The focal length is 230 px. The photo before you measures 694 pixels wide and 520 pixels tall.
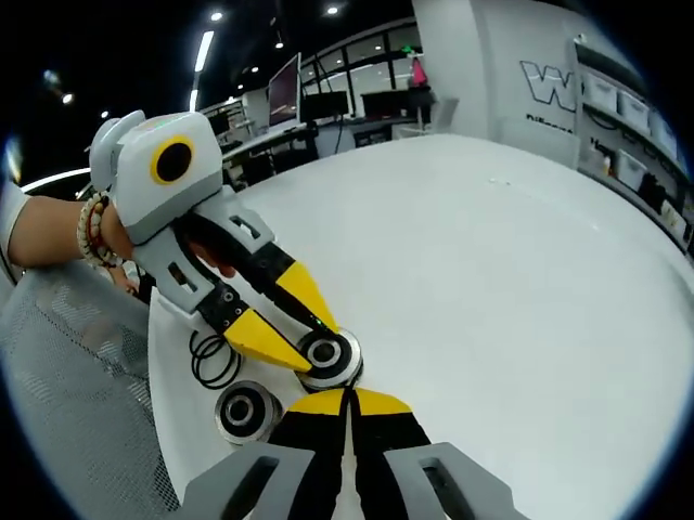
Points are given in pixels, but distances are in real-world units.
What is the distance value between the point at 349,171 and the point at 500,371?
45.0cm

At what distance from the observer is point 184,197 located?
0.350 feet

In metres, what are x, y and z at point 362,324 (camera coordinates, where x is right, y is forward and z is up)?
(0.009, 0.162, -0.036)

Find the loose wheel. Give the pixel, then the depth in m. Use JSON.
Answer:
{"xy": [241, 412], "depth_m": 0.101}

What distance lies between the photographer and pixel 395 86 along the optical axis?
252.7 centimetres

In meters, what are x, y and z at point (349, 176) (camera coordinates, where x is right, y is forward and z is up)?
(-0.001, 0.426, 0.195)

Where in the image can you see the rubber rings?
[214,359]

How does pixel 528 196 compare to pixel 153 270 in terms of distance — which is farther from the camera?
pixel 528 196

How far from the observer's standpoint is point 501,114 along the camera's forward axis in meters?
1.269

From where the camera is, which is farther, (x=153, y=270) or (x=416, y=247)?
(x=416, y=247)

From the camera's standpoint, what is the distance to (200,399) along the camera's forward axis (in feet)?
0.409

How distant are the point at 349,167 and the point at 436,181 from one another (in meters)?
0.211

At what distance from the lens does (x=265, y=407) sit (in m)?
0.103

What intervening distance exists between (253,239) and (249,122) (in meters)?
4.389

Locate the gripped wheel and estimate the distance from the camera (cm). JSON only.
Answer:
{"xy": [334, 361], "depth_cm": 12.1}

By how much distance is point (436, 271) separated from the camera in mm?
192

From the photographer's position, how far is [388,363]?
0.136m

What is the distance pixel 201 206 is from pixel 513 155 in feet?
2.711

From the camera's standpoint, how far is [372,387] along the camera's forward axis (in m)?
0.125

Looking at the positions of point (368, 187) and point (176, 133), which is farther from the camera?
point (368, 187)
